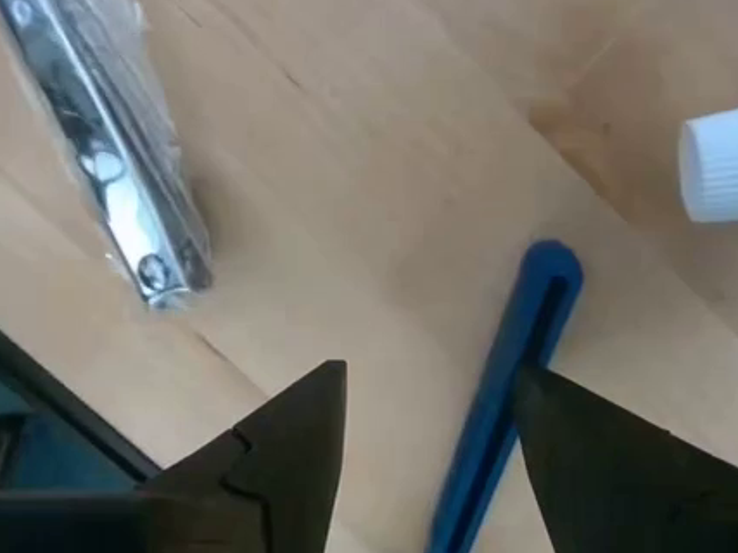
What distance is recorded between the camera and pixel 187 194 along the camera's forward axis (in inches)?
4.80

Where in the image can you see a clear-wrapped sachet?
(97, 132)

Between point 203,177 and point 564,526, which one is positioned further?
point 203,177

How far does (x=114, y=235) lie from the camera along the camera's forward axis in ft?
0.403

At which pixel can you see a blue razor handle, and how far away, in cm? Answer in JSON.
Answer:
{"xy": [491, 424], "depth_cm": 12.4}

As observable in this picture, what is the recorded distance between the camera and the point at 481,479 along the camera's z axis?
0.131 metres

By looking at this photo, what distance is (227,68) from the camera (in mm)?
109

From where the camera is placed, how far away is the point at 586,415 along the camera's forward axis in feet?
0.264

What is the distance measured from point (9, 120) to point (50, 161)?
0.012m

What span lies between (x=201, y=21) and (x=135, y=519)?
0.097m

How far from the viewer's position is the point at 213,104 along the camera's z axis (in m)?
0.113

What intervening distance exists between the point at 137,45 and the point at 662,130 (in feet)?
0.323

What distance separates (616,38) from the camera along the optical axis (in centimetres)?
8.9

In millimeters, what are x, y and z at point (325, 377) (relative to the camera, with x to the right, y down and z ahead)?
(-7, 17, 95)

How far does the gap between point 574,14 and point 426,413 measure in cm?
8.8

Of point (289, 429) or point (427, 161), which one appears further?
point (427, 161)

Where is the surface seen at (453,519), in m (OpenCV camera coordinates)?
(0.021, 0.061, 0.139)

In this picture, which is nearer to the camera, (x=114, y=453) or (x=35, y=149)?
(x=35, y=149)

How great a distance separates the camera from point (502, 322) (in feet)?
0.380
